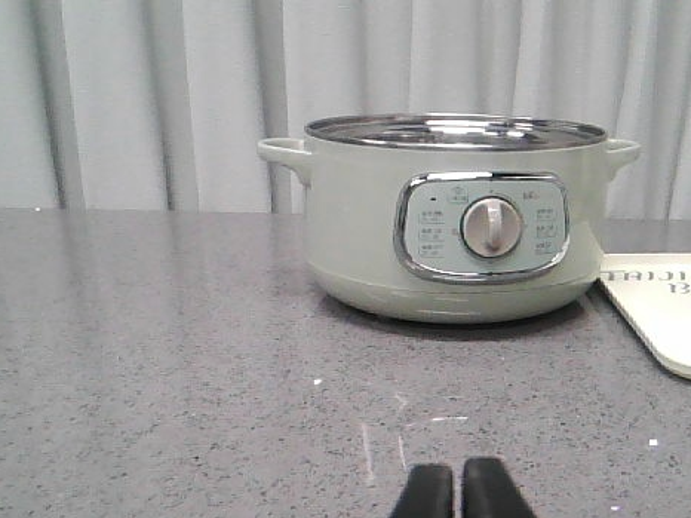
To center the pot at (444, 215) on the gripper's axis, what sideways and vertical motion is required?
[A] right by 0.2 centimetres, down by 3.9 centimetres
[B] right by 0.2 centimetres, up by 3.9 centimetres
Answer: A
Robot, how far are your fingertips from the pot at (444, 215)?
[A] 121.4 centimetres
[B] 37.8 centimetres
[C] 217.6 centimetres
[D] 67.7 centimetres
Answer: B
